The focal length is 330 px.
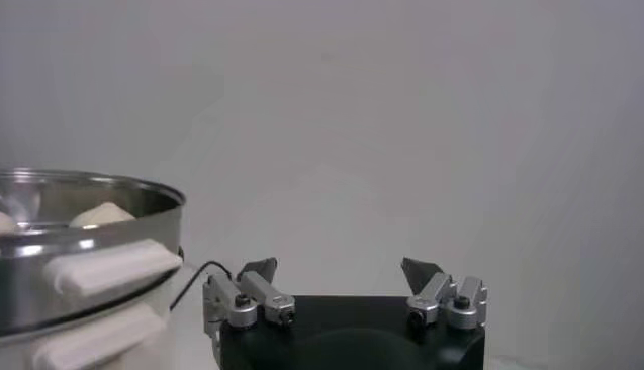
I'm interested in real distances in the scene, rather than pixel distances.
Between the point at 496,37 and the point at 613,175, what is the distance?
0.840 ft

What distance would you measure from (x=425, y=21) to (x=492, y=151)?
0.760 feet

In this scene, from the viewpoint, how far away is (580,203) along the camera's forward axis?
47.2cm

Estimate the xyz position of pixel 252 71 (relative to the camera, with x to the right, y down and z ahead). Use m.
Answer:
(-0.135, -0.220, 0.642)

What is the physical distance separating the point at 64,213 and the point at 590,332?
2.563 feet

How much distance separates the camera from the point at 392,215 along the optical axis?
0.565 metres

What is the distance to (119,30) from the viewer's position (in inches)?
29.67

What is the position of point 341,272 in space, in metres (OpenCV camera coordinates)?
(0.035, 0.160, 0.607)

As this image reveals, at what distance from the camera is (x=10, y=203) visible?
0.430 metres

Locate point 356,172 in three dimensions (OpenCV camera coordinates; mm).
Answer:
(60, -22, 581)

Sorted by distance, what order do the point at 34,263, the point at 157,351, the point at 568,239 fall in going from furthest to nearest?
the point at 568,239, the point at 157,351, the point at 34,263

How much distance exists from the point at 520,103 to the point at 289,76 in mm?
386

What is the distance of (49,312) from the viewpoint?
23.8 cm

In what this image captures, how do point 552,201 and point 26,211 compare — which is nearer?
point 26,211

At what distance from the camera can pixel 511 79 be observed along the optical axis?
48.8 centimetres

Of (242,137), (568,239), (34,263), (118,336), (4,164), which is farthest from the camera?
(4,164)

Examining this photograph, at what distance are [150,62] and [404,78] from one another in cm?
55.7

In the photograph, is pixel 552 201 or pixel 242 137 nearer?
pixel 552 201

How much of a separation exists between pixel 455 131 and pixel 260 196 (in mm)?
373

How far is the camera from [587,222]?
1.549 feet

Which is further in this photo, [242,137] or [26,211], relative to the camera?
[242,137]

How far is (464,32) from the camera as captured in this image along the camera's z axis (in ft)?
1.663

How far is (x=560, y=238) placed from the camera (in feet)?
1.592
